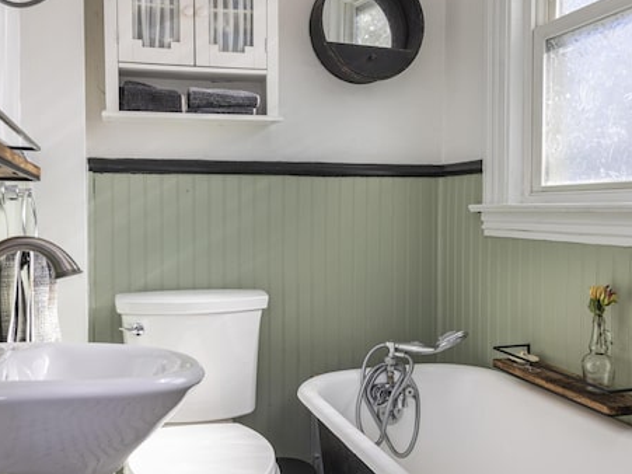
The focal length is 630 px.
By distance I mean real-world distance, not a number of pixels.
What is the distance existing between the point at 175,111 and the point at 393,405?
49.0 inches

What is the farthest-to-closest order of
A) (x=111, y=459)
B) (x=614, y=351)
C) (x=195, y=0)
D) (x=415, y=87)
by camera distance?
(x=415, y=87), (x=195, y=0), (x=614, y=351), (x=111, y=459)

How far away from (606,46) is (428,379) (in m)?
1.22

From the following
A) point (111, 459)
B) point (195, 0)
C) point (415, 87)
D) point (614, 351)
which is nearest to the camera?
point (111, 459)

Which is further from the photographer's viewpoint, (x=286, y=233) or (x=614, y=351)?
(x=286, y=233)

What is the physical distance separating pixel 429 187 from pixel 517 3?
803mm

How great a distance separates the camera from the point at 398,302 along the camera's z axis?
104 inches

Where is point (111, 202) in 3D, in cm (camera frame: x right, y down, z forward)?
(-75, -13, 227)

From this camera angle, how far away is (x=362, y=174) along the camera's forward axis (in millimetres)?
2558

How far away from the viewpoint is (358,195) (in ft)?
8.42

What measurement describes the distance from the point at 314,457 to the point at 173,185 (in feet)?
3.79

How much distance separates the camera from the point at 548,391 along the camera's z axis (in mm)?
1942

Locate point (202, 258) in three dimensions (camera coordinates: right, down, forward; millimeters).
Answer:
(-430, 82, 2370)

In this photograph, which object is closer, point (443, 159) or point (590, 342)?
point (590, 342)

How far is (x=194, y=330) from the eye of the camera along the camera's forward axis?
211cm

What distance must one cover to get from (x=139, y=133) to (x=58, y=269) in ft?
4.38

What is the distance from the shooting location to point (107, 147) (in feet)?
7.45

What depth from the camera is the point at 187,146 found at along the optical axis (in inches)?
92.7

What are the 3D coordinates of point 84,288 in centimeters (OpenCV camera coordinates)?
(-79, 18, 214)

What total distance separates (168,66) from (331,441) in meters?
1.34

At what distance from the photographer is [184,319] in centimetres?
210

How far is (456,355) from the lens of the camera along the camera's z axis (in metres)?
2.57

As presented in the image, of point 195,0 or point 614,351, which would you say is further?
point 195,0
